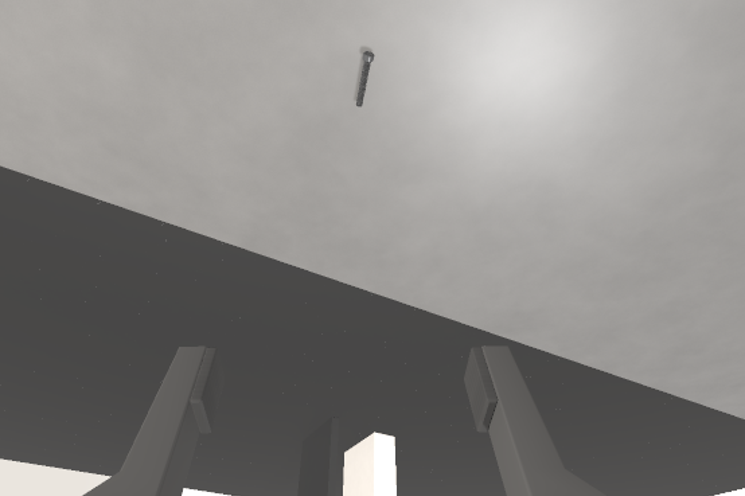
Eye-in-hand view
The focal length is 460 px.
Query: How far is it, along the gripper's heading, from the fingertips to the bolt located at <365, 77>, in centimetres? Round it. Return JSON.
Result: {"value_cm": 26}
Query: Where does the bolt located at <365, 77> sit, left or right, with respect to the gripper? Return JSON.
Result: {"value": "right"}
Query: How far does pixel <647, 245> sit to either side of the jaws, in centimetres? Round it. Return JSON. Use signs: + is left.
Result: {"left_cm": -29}
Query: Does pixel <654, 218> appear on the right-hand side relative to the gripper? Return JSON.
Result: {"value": true}
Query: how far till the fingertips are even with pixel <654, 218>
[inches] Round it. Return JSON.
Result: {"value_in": 11}
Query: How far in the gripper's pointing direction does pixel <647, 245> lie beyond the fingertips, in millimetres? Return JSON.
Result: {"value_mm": 287}
